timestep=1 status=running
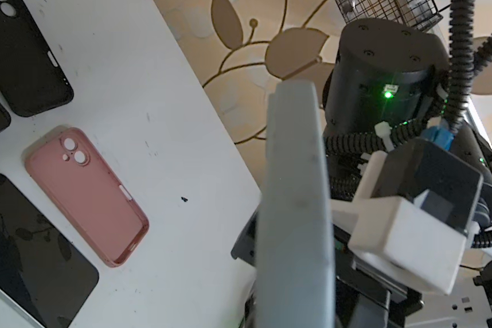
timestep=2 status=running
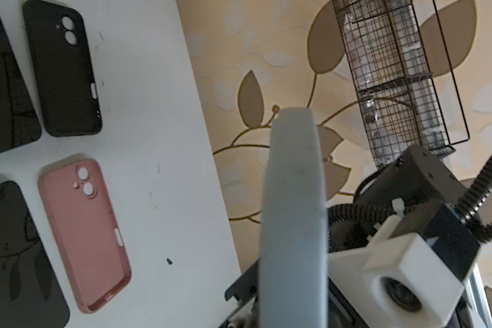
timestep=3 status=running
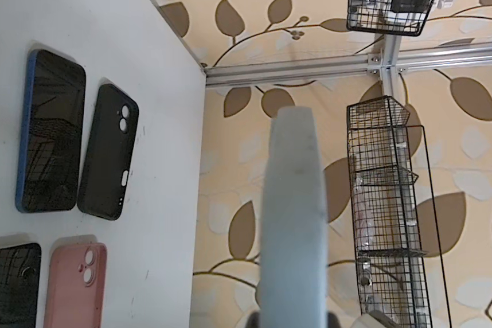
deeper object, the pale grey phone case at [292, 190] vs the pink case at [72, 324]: the pink case
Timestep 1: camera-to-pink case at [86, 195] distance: 17.1 inches
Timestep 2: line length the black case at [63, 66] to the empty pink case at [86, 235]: 7.3 inches
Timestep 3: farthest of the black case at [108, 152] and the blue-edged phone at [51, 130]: the black case
